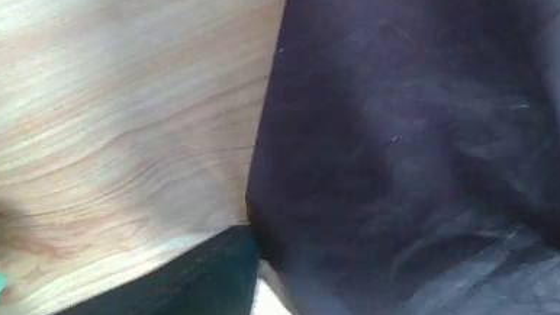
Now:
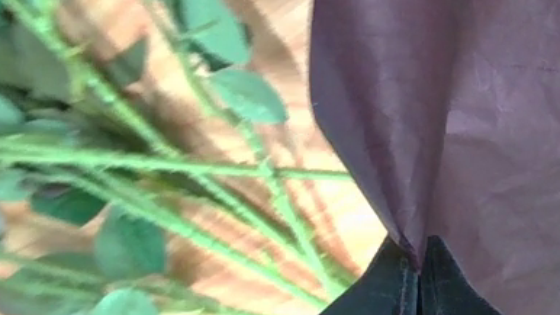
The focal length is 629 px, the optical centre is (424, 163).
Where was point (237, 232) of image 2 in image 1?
out of view
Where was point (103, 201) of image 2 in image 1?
out of view
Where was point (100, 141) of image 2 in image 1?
out of view
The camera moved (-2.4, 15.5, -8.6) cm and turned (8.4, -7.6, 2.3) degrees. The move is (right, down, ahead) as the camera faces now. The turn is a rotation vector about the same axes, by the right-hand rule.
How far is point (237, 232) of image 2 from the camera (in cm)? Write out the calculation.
In image 1: out of view, so can't triangulate
Estimated depth ≈ 30.6 cm
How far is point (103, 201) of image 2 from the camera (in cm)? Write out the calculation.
In image 1: out of view, so can't triangulate
Estimated depth ≈ 28.1 cm
